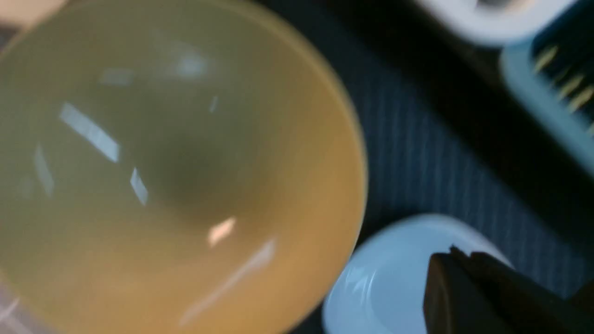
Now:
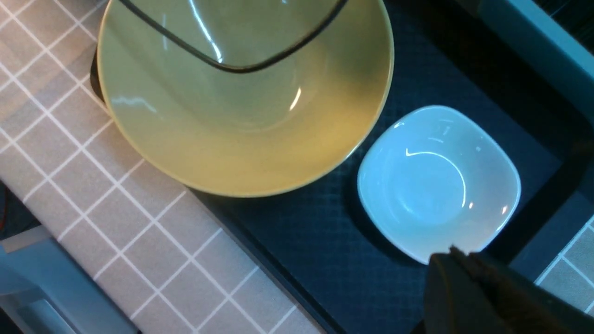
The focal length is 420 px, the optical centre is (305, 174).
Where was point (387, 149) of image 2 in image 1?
[362, 269]
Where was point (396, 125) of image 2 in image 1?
[375, 243]
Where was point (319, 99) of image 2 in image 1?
[278, 200]
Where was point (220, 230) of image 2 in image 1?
out of view
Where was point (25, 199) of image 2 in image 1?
out of view
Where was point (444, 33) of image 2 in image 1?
[454, 99]
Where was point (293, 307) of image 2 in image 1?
out of view
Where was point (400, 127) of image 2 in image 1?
[379, 246]
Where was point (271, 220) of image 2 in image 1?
out of view
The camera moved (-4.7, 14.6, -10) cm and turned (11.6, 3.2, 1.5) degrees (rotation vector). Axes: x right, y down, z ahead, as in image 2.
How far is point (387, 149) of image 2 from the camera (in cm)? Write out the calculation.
Match in image 1: (362, 269)
Lens distortion: small
Corrected for the turn = (362, 269) rotated by (-11.6, -3.2, -1.5) degrees = (345, 362)
Parallax in y = 362 − 149 = 213 px
Pixels from centre = 362 − 174 = 188 px
Depth = (focal length × move down − pixels from centre × move ahead) / parallax = (420 × 14.6 − 188 × (-10)) / 213 = (6132 − (-1880)) / 213 = 8012 / 213 = 37.6 cm
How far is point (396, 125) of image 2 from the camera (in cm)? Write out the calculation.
Match in image 1: (375, 243)
Lens distortion: small
Corrected for the turn = (375, 243) rotated by (-11.6, -3.2, -1.5) degrees = (357, 332)
Parallax in y = 332 − 125 = 207 px
Pixels from centre = 332 − 174 = 158 px
Depth = (focal length × move down − pixels from centre × move ahead) / parallax = (420 × 14.6 − 158 × (-10)) / 207 = (6132 − (-1580)) / 207 = 7712 / 207 = 37.3 cm
